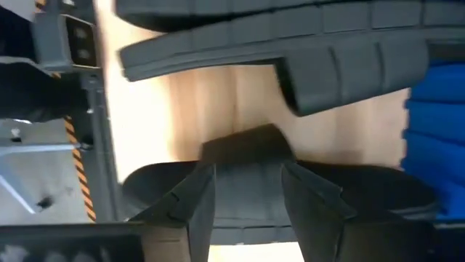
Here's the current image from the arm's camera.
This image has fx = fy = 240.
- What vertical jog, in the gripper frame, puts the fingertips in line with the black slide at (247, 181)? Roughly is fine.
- down: 4 cm
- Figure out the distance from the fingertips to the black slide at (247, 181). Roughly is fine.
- 6 cm
